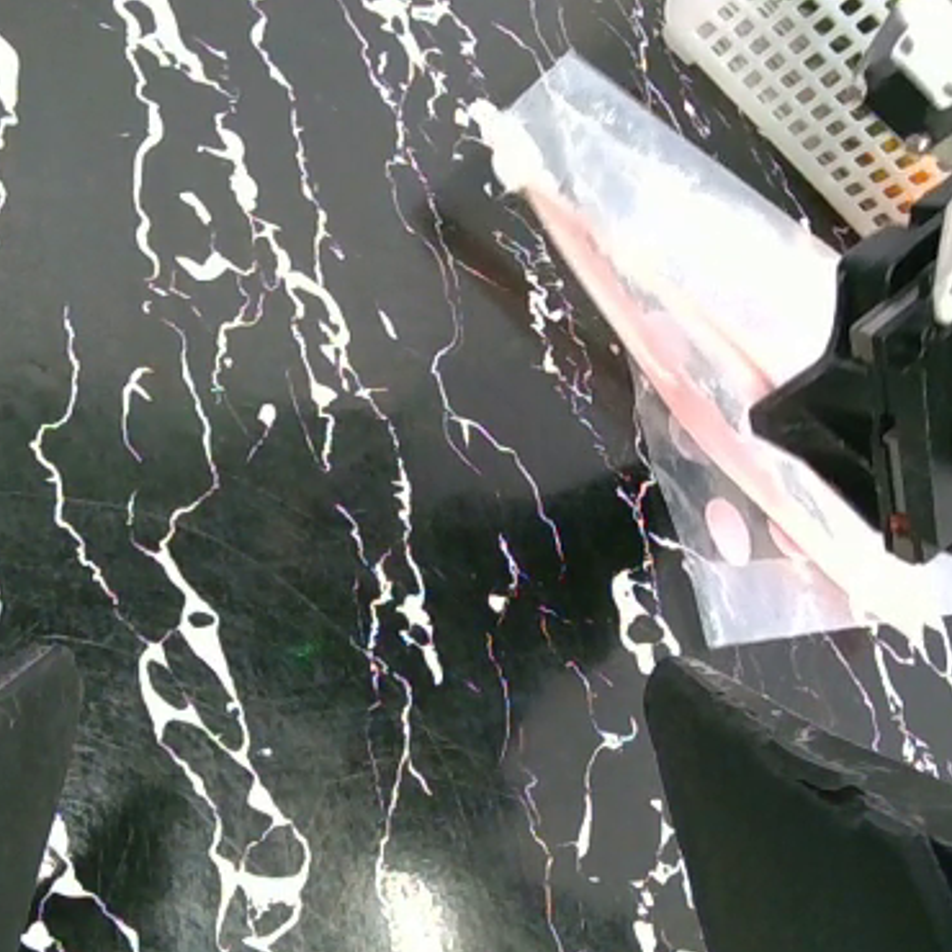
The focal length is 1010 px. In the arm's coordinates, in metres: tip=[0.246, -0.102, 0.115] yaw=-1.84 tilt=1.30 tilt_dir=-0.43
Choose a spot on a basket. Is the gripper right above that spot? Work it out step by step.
Basket: at (778, 9)
Going straight down, the gripper lands at: (134, 785)
Error right in the picture: about 0.224 m
Error up in the picture: about 0.337 m
Picture right, in the arm's axes = (cos(yaw), sin(yaw)) = (cos(-1.84), sin(-1.84)) = (-0.266, -0.964)
Picture up, in the arm's axes = (-sin(yaw), cos(yaw)) = (0.964, -0.266)
Move = error right * picture right + error up * picture up = 0.224 * (-0.266, -0.964) + 0.337 * (0.964, -0.266) = (0.265, -0.306) m
New position = tip + move = (0.246, -0.102) + (0.265, -0.306) = (0.511, -0.408) m
Distance to move = sqrt(0.265^2 + (-0.306)^2) = 0.405 m
Lined up (within 0.02 m)? 0.405 >= 0.02, so no
